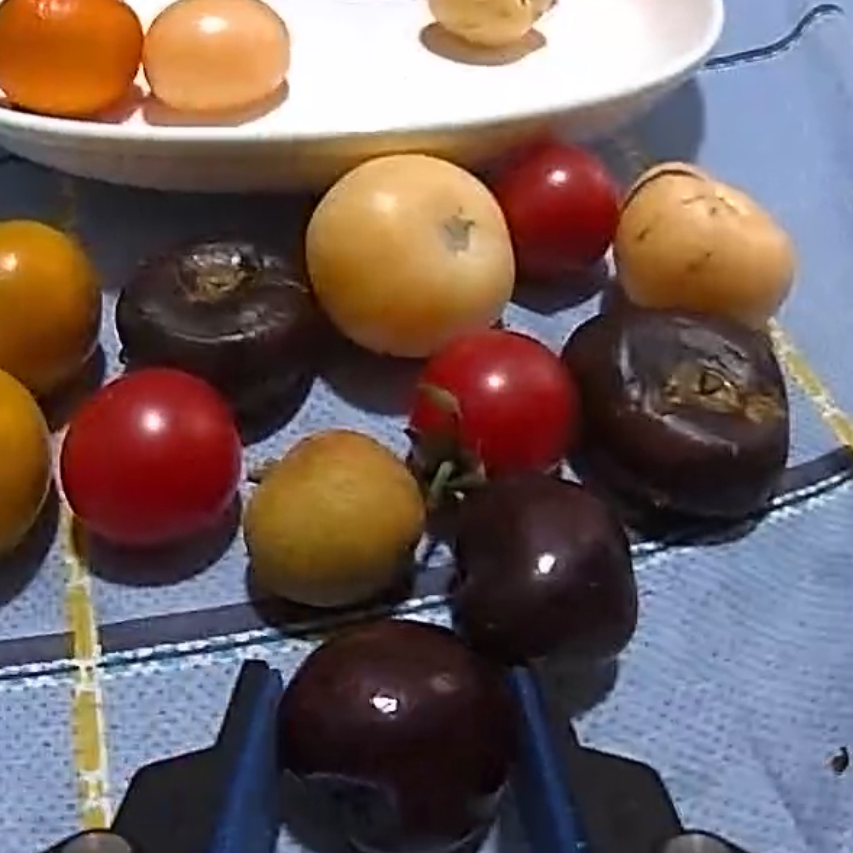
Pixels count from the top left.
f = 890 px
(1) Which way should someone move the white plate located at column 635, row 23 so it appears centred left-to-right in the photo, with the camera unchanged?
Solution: left
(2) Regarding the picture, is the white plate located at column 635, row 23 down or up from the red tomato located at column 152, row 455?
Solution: up
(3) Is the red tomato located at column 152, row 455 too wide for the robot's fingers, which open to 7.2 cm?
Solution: no
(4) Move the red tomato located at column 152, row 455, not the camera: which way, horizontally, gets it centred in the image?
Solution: right
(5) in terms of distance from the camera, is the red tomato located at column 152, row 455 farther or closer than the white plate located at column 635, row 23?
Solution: closer
